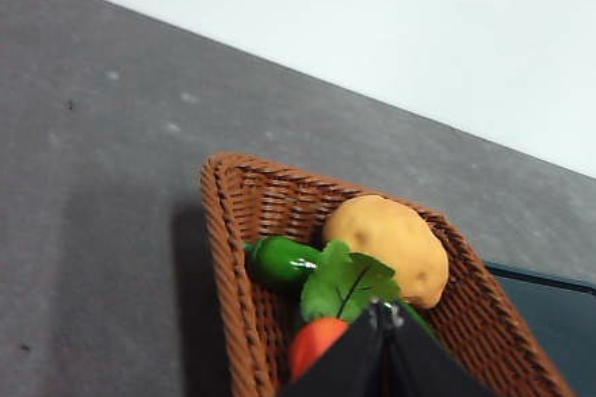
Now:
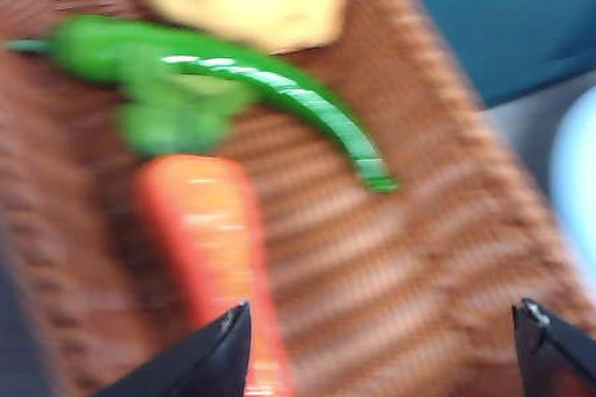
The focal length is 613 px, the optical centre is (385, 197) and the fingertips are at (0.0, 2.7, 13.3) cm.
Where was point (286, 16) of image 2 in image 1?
[416, 272]
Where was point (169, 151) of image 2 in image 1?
[324, 317]
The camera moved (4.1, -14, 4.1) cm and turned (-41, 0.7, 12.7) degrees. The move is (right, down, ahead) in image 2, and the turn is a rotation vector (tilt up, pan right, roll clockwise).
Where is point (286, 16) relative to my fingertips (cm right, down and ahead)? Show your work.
In image 1: (416, 272)
Lens distortion: small
With the camera's turn undone = (416, 272) rotated by (41, -0.7, -12.7) degrees = (375, -223)
Parallax in y = -223 - 16 = -239 px
Pixels from centre = -223 - 197 = -420 px
Depth = (focal length * move down - pixels from centre * move ahead) / parallax = (613 * (-14) - (-420) * 4.1) / (-239) = (-8582 - (-1722)) / (-239) = -6860 / (-239) = 28.7 cm
Right of the camera = (x - centre x) * depth / focal length = (286 - 385) * 28.7 / 613 = -4.6 cm
Down from the camera = (y - centre y) * depth / focal length = (16 - 197) * 28.7 / 613 = -8.5 cm
From the fingertips = (right, down, depth) - fingertips = (-4.6, -8.5, 28.7) - (0.0, 2.7, 13.3) = (-4.6, -11.2, 15.4) cm
Would closing now pinch that exact spot? no
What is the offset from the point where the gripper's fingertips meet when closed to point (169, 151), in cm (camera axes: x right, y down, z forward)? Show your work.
In image 1: (324, 317)
Lens distortion: small
With the camera's turn undone = (324, 317) rotated by (41, -0.7, -12.7) degrees = (285, -137)
Parallax in y = -137 - 151 = -288 px
Pixels from centre = -137 - 197 = -334 px
Depth = (focal length * move down - pixels from centre * move ahead) / parallax = (613 * (-14) - (-334) * 4.1) / (-288) = (-8582 - (-1369.4)) / (-288) = -7212.6 / (-288) = 25.0 cm
Right of the camera = (x - centre x) * depth / focal length = (169 - 385) * 25.0 / 613 = -8.8 cm
Down from the camera = (y - centre y) * depth / focal length = (151 - 197) * 25.0 / 613 = -1.9 cm
From the fingertips = (right, down, depth) - fingertips = (-8.8, -1.9, 25.0) - (0.0, 2.7, 13.3) = (-8.8, -4.6, 11.7) cm
Would closing now pinch that exact spot? no
